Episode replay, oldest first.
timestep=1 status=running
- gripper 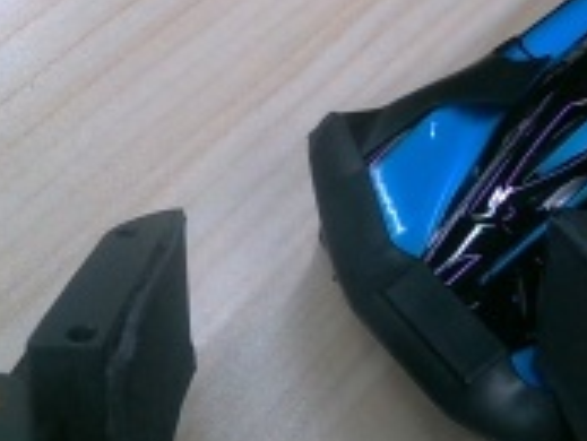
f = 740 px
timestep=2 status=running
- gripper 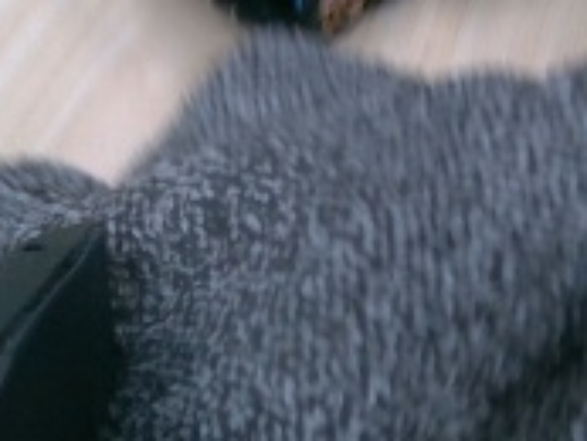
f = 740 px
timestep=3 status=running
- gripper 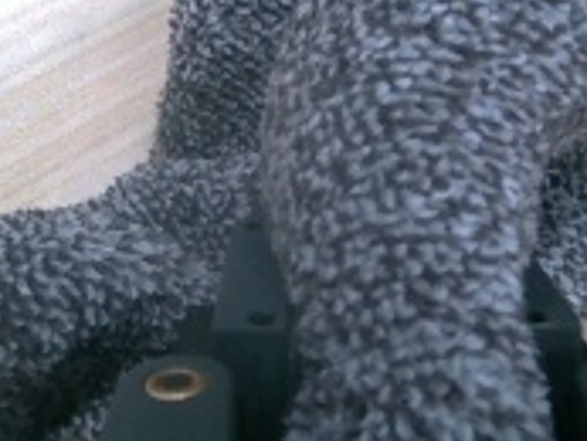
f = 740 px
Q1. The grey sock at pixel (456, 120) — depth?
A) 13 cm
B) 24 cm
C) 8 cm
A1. C

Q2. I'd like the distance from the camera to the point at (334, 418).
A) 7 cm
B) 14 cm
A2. A

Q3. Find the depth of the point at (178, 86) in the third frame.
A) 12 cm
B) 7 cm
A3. A

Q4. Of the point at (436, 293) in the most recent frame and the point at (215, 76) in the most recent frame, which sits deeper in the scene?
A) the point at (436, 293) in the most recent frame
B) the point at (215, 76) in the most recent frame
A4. B

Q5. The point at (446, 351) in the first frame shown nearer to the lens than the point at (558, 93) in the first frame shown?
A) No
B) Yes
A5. B

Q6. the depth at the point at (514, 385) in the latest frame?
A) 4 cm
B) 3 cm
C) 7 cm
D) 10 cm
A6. C

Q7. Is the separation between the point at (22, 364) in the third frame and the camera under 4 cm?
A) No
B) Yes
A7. A

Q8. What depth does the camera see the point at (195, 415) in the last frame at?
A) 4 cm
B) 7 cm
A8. B

